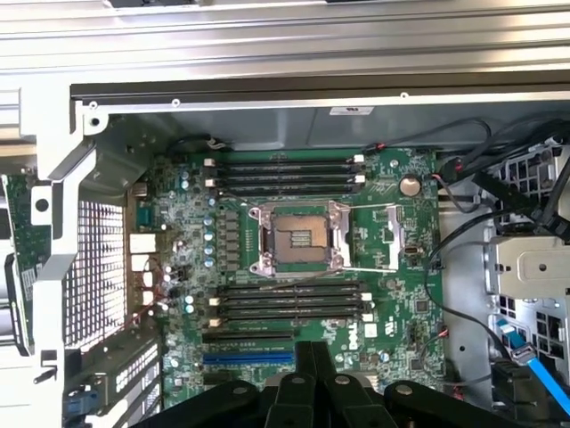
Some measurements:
The spot at pixel column 121, row 86 lies at roughly 20.9 cm from the camera.
The spot at pixel column 459, row 321 lies at roughly 36.5 cm from the camera.
The spot at pixel column 508, row 154 lies at roughly 33.7 cm from the camera.
The spot at pixel column 274, row 67 lies at roughly 38.4 cm from the camera.
The spot at pixel column 242, row 185 lies at roughly 35.8 cm from the camera.
